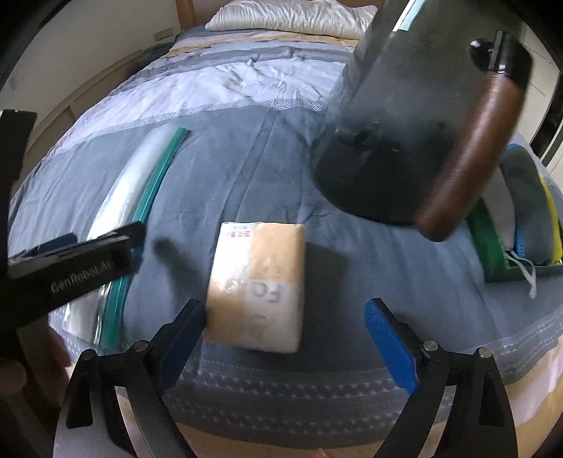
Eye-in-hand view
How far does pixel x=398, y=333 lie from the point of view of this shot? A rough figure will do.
approximately 8 centimetres

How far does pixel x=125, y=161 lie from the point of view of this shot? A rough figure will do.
approximately 20 centimetres

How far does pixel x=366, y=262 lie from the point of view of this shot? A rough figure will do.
approximately 14 centimetres

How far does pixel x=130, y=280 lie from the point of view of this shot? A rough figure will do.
approximately 13 centimetres

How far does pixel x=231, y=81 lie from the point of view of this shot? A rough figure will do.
approximately 31 centimetres

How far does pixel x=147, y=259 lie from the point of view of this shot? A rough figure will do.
approximately 14 centimetres

